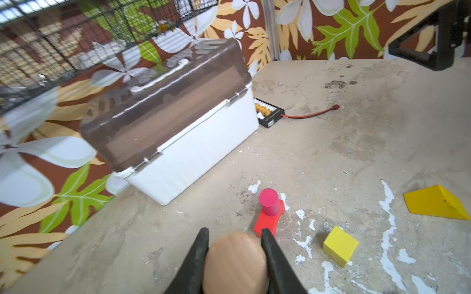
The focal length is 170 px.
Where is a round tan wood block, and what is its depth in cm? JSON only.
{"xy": [236, 271], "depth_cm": 7.1}
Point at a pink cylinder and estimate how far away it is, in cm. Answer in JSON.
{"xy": [268, 195], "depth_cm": 25.5}
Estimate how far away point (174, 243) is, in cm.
31.6
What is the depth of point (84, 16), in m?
0.355
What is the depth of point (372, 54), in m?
0.571
